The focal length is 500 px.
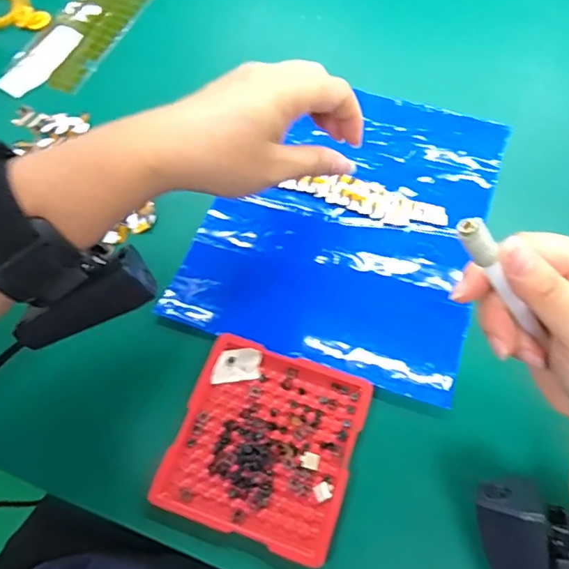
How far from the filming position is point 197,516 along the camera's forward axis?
289 mm

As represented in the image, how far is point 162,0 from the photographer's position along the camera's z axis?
1.531 ft

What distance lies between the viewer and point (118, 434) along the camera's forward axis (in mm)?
316

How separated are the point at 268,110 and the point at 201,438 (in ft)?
0.63

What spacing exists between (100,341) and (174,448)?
0.08 meters

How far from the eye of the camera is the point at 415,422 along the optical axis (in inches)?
11.76

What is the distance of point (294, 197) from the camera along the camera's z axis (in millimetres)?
367

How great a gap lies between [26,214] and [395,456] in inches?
9.11

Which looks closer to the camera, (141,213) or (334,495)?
(334,495)

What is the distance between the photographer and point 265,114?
0.24 m

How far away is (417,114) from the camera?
38.3 cm

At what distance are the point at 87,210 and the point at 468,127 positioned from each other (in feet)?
0.94

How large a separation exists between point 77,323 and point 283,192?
6.56 inches

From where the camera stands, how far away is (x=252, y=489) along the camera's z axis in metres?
0.29

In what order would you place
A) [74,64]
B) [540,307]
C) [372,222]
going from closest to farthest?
[540,307]
[372,222]
[74,64]

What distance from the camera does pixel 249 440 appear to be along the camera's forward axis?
0.30m

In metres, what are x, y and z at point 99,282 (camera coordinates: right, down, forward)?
(-0.097, -0.002, 0.274)

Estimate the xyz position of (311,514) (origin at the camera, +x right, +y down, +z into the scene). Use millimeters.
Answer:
(16, 125, 287)

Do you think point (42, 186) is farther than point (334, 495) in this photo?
No

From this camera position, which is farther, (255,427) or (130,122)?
(255,427)

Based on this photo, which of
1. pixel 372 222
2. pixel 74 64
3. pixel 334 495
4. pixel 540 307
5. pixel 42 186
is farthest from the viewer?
pixel 74 64

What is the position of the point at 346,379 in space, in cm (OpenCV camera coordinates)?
(3.9, 5.7, 31.1)

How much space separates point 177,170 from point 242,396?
0.15m
